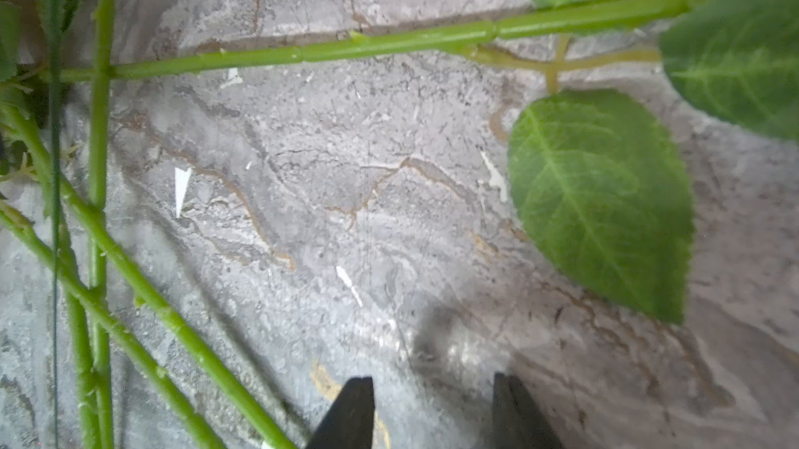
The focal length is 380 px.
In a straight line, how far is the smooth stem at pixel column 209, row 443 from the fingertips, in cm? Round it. approx 9cm
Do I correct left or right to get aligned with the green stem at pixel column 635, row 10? From what I can see, right.
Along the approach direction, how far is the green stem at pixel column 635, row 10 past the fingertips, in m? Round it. The green stem at pixel column 635, row 10: 0.02m.
